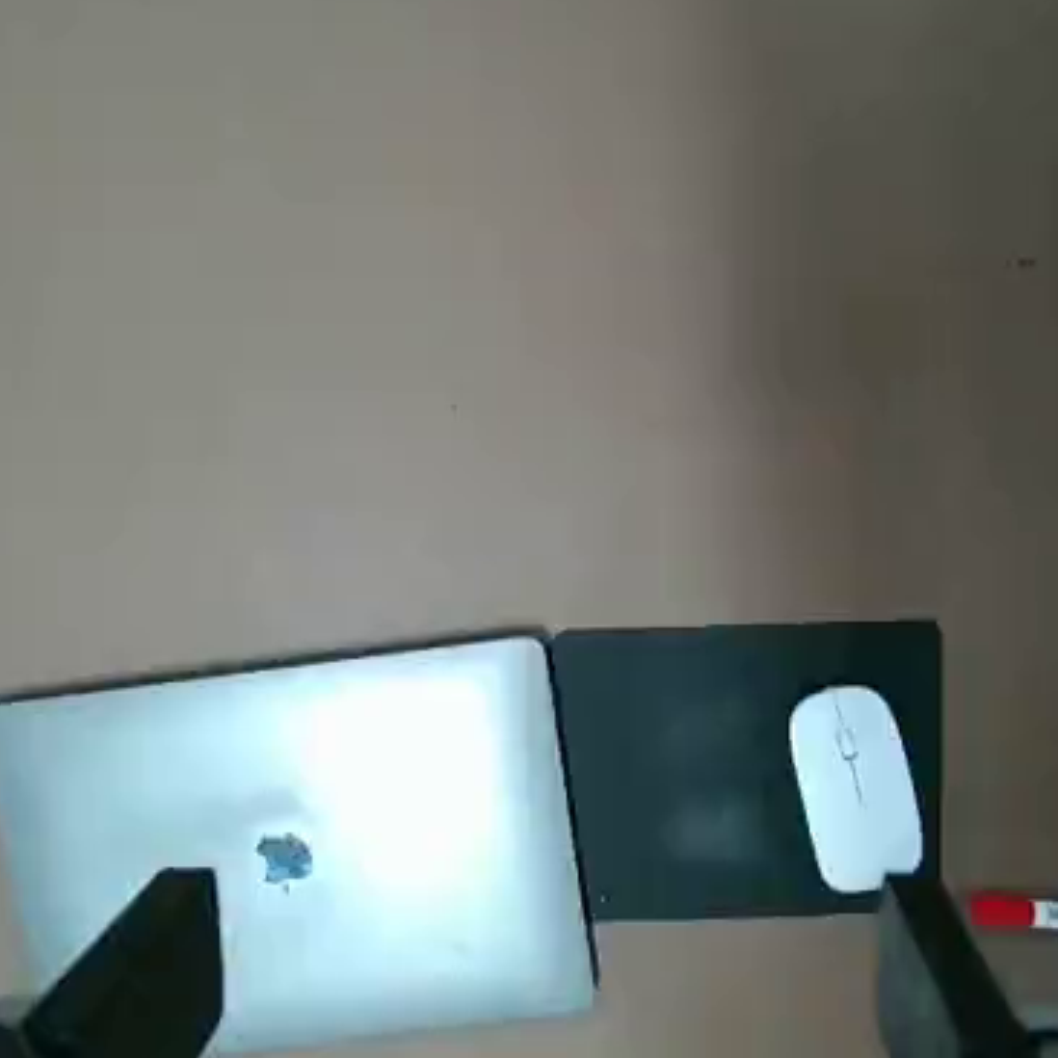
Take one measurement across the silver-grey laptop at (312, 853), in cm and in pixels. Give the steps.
Physical size: about 30.4 cm
Opposite edges: (14, 891), (571, 821)
Size in the image = sqrt((571 - 14)^2 + (891 - 821)^2) = 561 px
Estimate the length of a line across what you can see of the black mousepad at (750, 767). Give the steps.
Physical size: about 16.1 cm
Opposite edges: (746, 625), (755, 914)
Size in the image = sqrt((755 - 746)^2 + (914 - 625)^2) = 289 px
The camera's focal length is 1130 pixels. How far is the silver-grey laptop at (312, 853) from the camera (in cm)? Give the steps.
Depth = focal length * physical size / size in the image = 1130 * 30.4 / 561 = 61.2 cm
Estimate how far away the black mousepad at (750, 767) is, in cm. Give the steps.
Depth = focal length * physical size / size in the image = 1130 * 16.1 / 289 = 63.0 cm
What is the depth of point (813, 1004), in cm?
62.1
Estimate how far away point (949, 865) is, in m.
0.612
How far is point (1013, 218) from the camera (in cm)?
57.3
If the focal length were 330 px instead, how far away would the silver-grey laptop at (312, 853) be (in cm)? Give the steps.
Depth = focal length * physical size / size in the image = 330 * 30.4 / 561 = 17.9 cm
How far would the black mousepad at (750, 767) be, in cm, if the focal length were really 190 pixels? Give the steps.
Depth = focal length * physical size / size in the image = 190 * 16.1 / 289 = 10.6 cm
